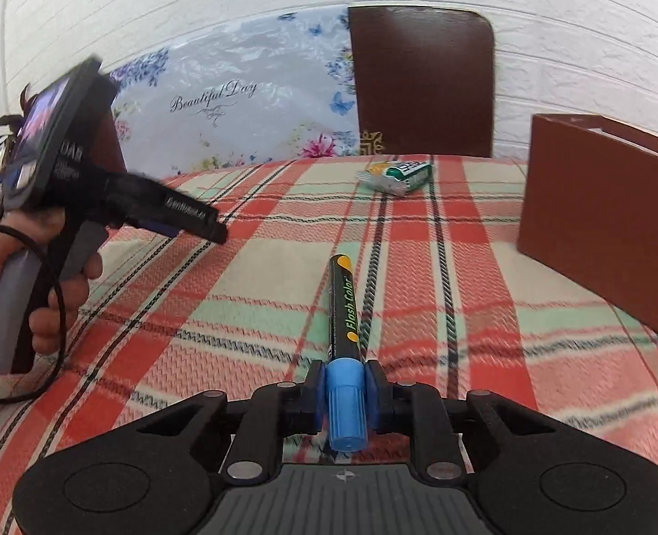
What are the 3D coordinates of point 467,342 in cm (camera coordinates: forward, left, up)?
(16.3, -7.3, -3.9)

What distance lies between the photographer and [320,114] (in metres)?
0.480

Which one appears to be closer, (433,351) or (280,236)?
(433,351)

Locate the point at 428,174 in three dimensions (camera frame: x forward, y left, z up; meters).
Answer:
(0.347, -0.106, 0.102)

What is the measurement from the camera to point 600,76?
1.143 ft

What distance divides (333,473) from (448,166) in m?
0.410

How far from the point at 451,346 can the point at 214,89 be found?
0.527m

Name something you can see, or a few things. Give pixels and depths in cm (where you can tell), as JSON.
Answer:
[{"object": "plaid blanket", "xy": [458, 287], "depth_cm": 20.5}, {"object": "brown headboard", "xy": [421, 81], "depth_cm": 42.5}, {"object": "black marker", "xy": [344, 306], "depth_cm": 17.7}, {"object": "floral plastic cover", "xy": [229, 100], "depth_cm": 48.7}, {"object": "black cable", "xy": [62, 324]}, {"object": "brown box", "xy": [618, 223], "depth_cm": 14.6}]

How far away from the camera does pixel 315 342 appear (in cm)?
17.7

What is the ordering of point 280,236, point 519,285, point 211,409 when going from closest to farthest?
point 211,409, point 519,285, point 280,236

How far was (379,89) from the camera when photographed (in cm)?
44.3

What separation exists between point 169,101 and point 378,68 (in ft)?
1.184

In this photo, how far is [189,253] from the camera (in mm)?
281

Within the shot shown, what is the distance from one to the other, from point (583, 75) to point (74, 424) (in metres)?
0.709

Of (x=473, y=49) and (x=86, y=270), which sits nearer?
(x=86, y=270)

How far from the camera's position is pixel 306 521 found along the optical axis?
4.2 centimetres

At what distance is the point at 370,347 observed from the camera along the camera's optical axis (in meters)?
0.169

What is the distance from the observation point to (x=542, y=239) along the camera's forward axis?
207 millimetres
